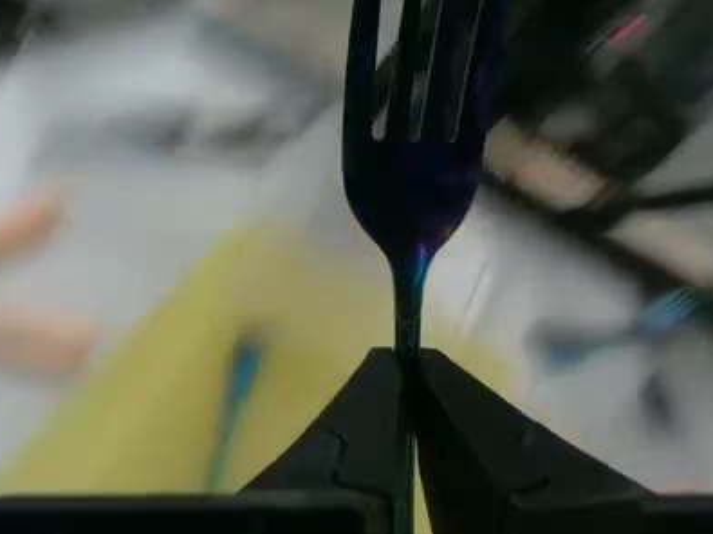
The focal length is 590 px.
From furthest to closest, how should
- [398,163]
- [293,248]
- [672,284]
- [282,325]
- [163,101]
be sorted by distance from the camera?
[672,284]
[163,101]
[293,248]
[282,325]
[398,163]

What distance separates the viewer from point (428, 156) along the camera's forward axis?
0.10 m

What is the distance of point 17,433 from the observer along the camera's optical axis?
27.9 cm

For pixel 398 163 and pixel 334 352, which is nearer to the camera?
pixel 398 163

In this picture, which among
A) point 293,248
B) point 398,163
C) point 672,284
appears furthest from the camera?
point 672,284

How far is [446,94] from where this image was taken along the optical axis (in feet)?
0.32

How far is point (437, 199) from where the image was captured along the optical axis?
100mm

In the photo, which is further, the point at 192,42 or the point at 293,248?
the point at 192,42

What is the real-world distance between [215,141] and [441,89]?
0.44 m

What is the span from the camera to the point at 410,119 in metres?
0.10

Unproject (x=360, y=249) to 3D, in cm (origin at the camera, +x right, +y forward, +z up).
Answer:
(0.3, 47.4, 1.4)

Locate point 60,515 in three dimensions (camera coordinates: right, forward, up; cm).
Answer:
(-1.8, 3.4, -1.5)

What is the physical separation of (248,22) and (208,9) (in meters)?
0.05

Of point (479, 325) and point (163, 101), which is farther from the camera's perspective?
point (163, 101)

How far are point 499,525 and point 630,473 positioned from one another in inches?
15.95

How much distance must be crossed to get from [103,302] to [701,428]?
18.20 inches

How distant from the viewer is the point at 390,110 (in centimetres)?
9.7

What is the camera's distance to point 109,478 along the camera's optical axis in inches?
10.94

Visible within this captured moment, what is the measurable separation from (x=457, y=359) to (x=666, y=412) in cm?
18.8

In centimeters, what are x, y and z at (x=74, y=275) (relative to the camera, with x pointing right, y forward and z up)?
(-17.3, 35.7, -0.5)

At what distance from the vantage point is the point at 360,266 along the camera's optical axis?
46.1cm

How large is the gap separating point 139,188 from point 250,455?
22.5 cm

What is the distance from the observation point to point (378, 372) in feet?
0.30
